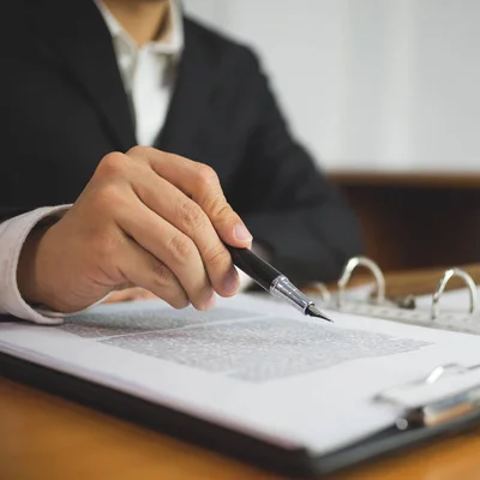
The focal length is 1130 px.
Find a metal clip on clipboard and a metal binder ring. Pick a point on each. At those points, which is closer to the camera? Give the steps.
Metal clip on clipboard: at (467, 396), depth ≈ 58.7 cm
Metal binder ring: at (445, 283), depth ≈ 87.9 cm
Compare the depths: 58.7 < 87.9
Answer: metal clip on clipboard
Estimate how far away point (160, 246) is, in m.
0.718
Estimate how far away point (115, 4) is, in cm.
118.5
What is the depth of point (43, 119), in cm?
109.1
